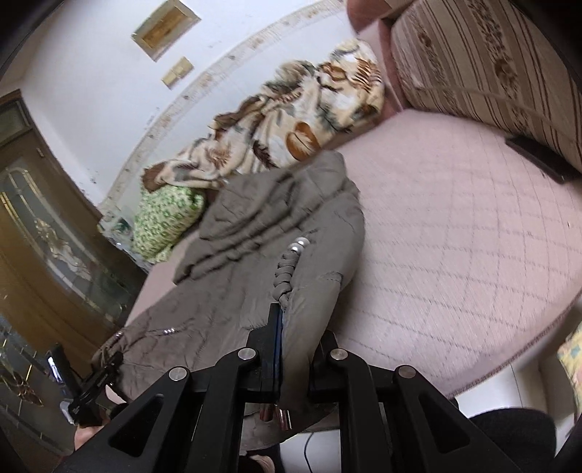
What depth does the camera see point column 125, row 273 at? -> That's 1188mm.
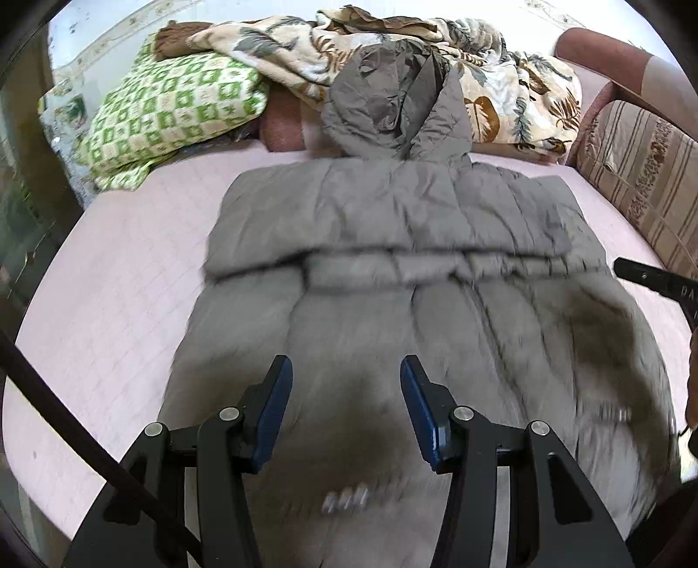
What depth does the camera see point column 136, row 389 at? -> That's 183mm.
